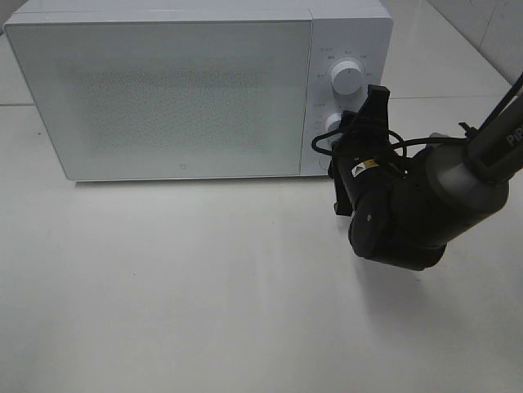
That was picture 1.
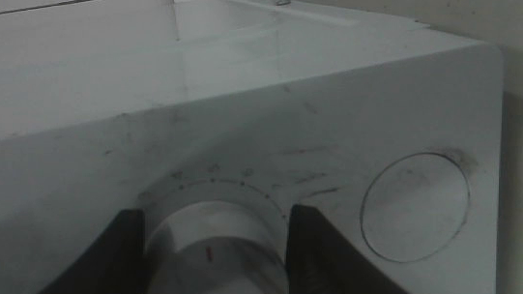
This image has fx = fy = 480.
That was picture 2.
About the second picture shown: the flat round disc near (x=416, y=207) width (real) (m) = 0.035
